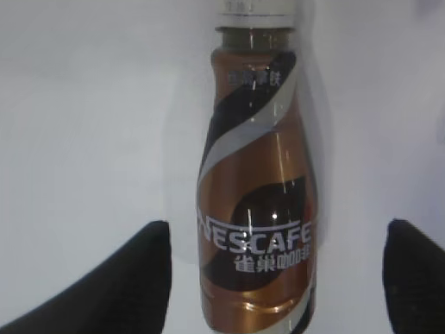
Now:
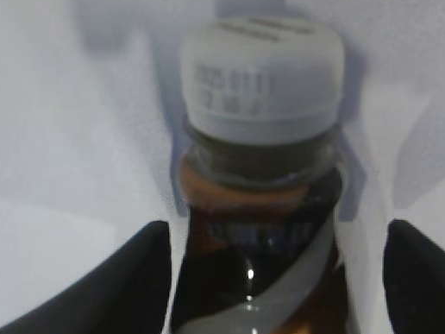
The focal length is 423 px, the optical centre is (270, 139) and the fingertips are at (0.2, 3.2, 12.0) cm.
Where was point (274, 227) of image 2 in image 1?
[261, 72]
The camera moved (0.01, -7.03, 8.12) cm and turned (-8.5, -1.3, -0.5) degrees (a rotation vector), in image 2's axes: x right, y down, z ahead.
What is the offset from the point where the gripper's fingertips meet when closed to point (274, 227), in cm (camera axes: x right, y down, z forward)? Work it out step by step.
Same point in image 1: (261, 72)
Lens distortion: small
With the camera's turn undone = (261, 72) rotated by (8.5, 1.3, 0.5) degrees = (271, 6)
Parallax in y = 6 − 227 = -221 px
Pixels from centre = 6 − 139 = -133 px
Depth = (focal length × move down − pixels from centre × move ahead) / parallax = (423 × (-7.03) − (-133) × 8.12) / (-221) = (-2973.69 − (-1079.96)) / (-221) = -1893.73 / (-221) = 8.6 cm
Right of the camera = (x − centre x) × depth / focal length = (274 − 270) × 8.6 / 423 = 0.1 cm
Down from the camera = (y − centre y) × depth / focal length = (227 − 139) × 8.6 / 423 = 1.8 cm
Offset = (right, down, depth) − fingertips = (0.1, 1.8, 8.6) − (0.2, 3.2, 12.0) = (-0.1, -1.4, -3.4) cm
Would the fingertips close on that exact spot? no
